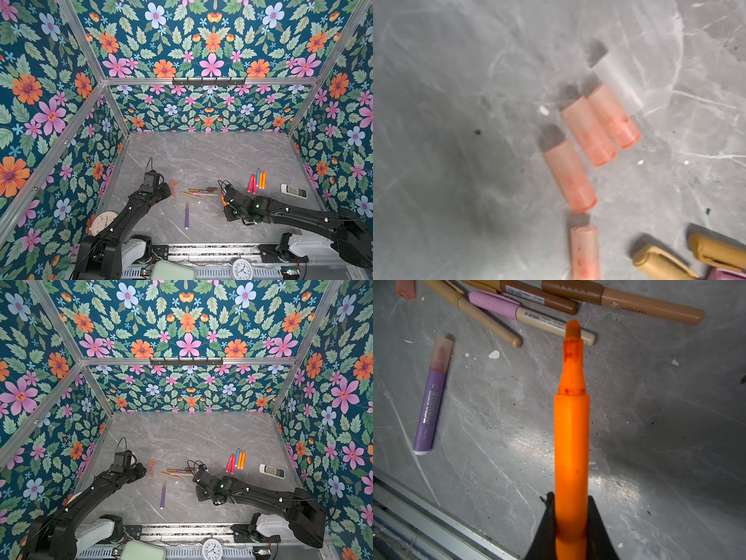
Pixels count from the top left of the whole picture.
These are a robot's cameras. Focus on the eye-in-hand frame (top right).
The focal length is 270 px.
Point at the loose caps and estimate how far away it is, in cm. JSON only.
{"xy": [586, 130], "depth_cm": 14.7}
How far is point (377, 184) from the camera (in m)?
0.12
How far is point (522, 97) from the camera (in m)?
0.14
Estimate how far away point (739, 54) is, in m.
0.21
